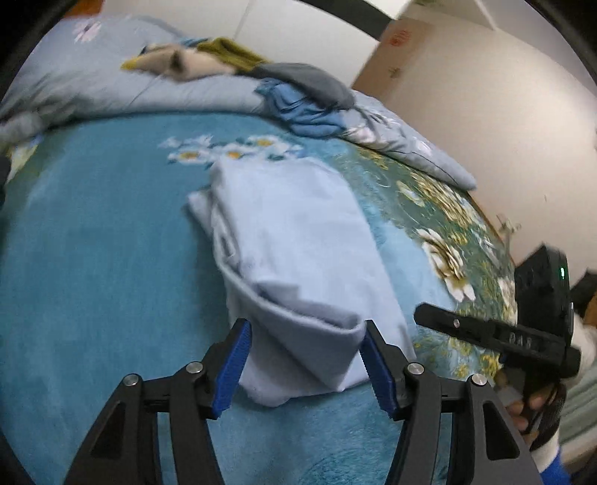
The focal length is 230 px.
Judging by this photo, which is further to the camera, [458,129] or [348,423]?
[458,129]

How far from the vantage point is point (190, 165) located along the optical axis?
0.812ft

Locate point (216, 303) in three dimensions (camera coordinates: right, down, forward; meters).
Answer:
(-0.066, 0.032, 0.167)

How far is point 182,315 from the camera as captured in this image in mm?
150

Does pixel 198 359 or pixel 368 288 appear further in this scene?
pixel 368 288

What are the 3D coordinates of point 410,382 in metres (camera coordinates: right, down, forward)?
(0.039, 0.043, 0.067)

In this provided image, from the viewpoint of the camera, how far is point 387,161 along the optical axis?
0.537 meters

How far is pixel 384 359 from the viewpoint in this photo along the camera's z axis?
3.21 inches

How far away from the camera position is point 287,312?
0.379 ft

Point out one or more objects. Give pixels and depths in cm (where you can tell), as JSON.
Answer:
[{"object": "bed", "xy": [93, 261]}, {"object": "folded pale blue garment", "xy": [295, 239], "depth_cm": 19.3}]

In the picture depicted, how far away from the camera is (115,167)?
0.195 m

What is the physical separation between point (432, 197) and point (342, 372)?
574 millimetres

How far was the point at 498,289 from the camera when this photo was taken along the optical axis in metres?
0.430

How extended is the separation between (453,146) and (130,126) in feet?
8.353

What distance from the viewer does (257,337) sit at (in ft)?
0.445

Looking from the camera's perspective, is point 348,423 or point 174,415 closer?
point 174,415

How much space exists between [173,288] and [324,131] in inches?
16.67

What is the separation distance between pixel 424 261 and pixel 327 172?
0.641ft
